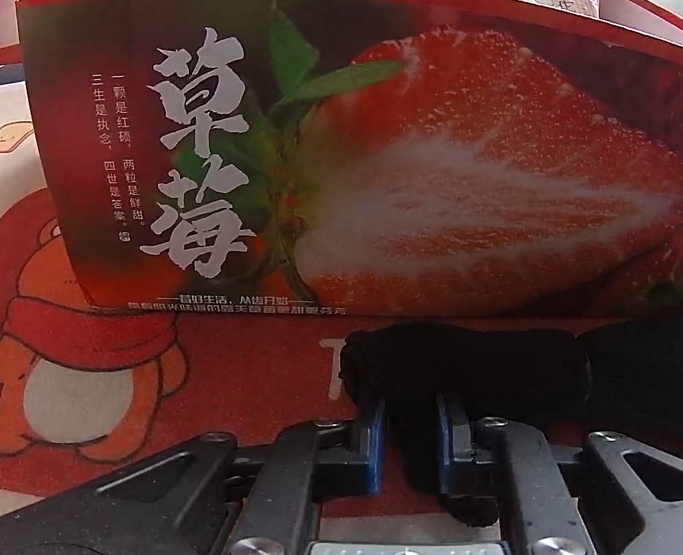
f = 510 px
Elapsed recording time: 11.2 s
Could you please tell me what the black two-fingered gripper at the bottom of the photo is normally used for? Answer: It is normally used for grasping and holding objects.
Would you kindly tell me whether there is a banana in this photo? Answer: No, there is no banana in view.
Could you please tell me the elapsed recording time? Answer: 11.2 seconds
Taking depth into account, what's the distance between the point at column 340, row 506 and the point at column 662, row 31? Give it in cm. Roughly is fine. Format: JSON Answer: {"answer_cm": 32}
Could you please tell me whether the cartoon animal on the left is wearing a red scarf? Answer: Yes, it is.
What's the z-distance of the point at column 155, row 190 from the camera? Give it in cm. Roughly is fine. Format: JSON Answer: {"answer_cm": 16}
